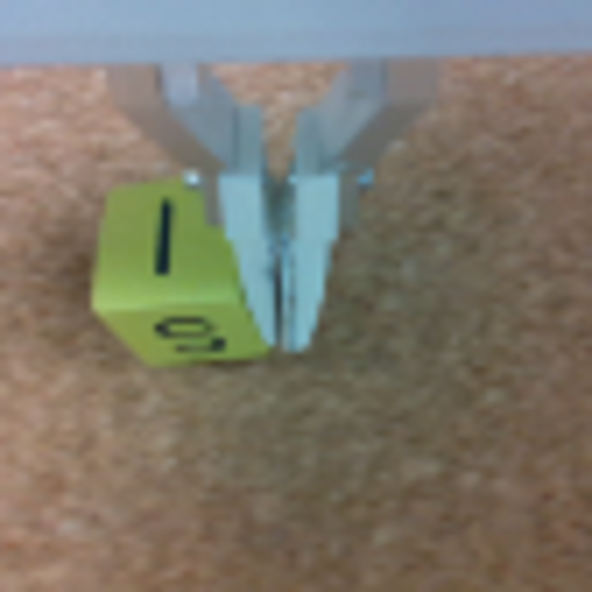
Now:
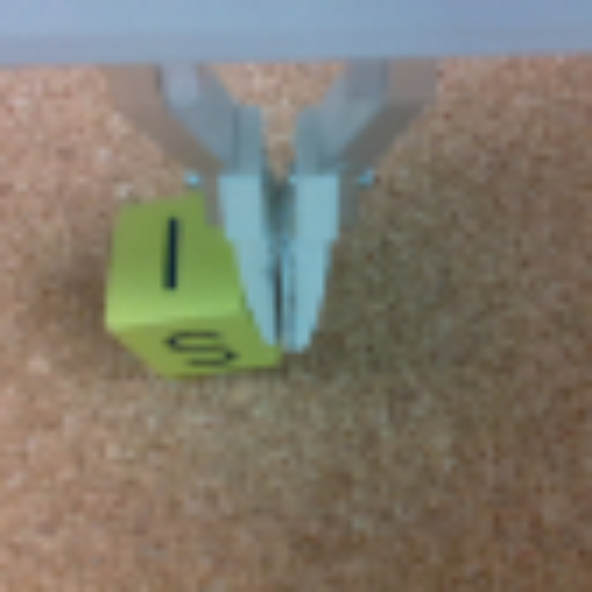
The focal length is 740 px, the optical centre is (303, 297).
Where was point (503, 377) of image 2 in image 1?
[231, 376]
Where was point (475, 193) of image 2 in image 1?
hidden
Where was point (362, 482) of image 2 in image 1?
[71, 487]
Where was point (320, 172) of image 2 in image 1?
moved
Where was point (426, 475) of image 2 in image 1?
[137, 478]
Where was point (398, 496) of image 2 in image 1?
[105, 501]
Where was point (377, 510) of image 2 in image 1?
[81, 516]
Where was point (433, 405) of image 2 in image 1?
[155, 405]
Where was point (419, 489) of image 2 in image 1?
[128, 493]
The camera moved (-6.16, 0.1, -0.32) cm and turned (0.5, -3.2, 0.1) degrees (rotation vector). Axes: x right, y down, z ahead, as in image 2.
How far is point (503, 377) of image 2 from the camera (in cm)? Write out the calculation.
In image 1: (231, 376)
Lens distortion: small
With the camera's turn undone = (231, 376) rotated by (-0.5, 3.2, -0.1) degrees = (273, 382)
Disparity in x = 273 - 503 = -230 px
Pixels from centre = 273 - 303 = -30 px
Depth = (focal length * move right - pixels from centre * move ahead) / disparity = (740 * (-6.16) - (-30) * (-0.32)) / (-230) = (-4558.4 - 9.6) / (-230) = -4568 / (-230) = 19.9 cm
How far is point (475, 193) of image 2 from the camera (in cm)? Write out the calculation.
In image 1: hidden, so can't triangulate
Depth by eye ~ 22.4 cm
